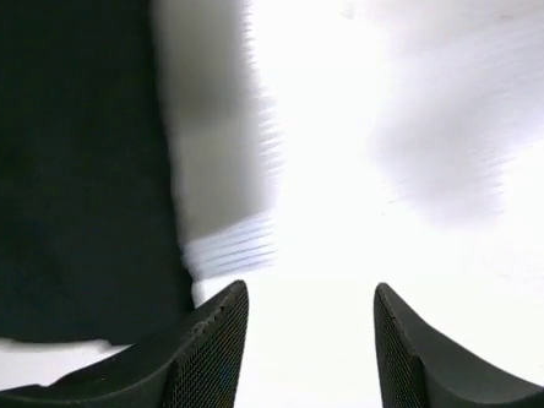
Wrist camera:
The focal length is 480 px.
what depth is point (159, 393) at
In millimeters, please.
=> approximately 75 mm
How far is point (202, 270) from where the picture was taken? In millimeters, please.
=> approximately 288 mm
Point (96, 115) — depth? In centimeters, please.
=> approximately 23 cm
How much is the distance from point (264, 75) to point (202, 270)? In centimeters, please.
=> approximately 12 cm
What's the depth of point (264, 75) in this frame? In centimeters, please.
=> approximately 23 cm
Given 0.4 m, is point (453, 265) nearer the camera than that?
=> yep
